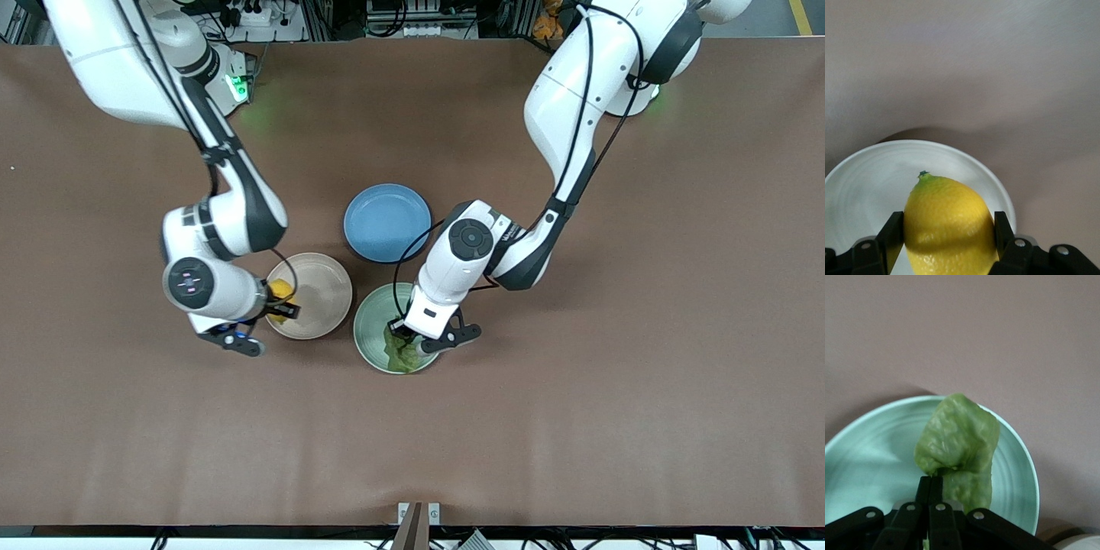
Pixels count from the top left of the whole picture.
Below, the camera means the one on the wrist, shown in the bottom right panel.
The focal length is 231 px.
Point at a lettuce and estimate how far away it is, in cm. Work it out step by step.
Pixel: (959, 444)
Edge pixels: (924, 429), (990, 471)
Span in the image = √((990 - 924)² + (471 - 429)²) = 78 px
Real span ≈ 5.5 cm
Distance = focal length · real span / span in the image = 231 · 5.5 / 78 = 16.3 cm
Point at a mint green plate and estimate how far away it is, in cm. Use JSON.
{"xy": [862, 462], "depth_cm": 17.0}
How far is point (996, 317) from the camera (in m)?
0.214
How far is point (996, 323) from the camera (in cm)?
21.4
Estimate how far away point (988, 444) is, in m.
0.154
